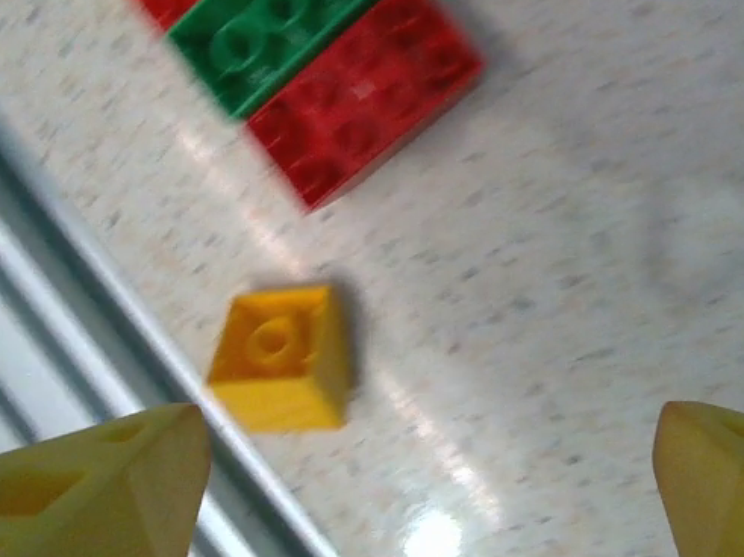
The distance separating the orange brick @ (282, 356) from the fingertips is 3 inches.
